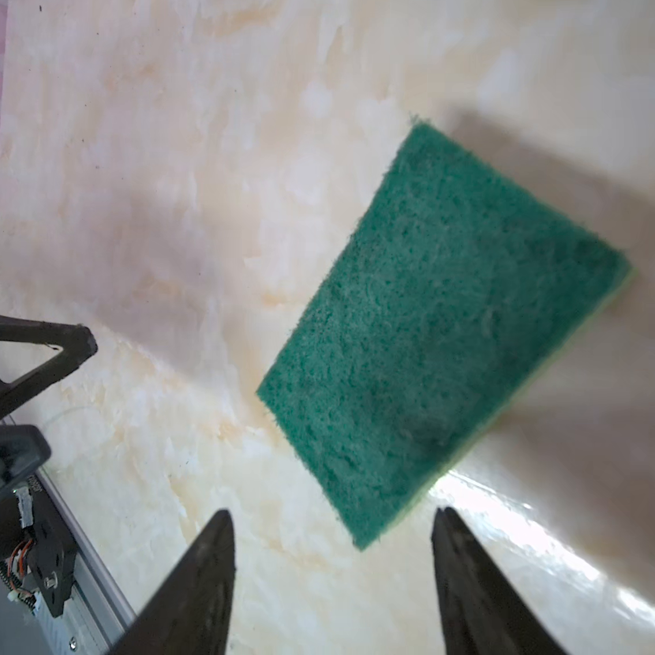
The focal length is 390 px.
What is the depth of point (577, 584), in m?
0.110
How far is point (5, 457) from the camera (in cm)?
13.7
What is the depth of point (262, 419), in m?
0.190
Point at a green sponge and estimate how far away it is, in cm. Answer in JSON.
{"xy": [467, 278], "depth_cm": 10.9}
